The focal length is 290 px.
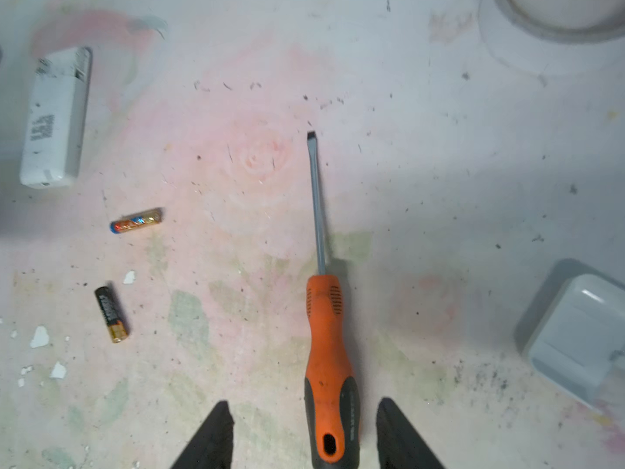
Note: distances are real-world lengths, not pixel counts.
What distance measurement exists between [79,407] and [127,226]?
13.8 centimetres

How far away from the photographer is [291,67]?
0.768 feet

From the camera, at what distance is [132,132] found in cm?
26.1

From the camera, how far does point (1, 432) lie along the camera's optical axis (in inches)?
9.11

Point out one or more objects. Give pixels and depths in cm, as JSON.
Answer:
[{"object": "screwdriver", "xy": [329, 358], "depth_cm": 16.2}]

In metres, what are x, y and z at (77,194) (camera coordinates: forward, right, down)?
(0.262, -0.216, -0.034)

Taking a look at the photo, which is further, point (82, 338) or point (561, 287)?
point (82, 338)

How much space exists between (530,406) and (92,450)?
295 millimetres

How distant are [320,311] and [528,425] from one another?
122mm

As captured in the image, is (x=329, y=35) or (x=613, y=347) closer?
(x=613, y=347)

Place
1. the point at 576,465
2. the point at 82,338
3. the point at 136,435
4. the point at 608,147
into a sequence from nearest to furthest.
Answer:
the point at 576,465 → the point at 608,147 → the point at 136,435 → the point at 82,338

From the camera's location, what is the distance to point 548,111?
0.610ft

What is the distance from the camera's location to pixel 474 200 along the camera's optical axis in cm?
18.5

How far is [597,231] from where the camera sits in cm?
16.8

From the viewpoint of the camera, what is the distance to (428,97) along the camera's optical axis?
204 mm

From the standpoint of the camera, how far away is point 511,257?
6.87 inches

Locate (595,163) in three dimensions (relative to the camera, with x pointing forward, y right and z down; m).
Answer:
(0.175, 0.159, -0.037)

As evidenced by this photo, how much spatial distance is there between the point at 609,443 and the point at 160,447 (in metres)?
0.264
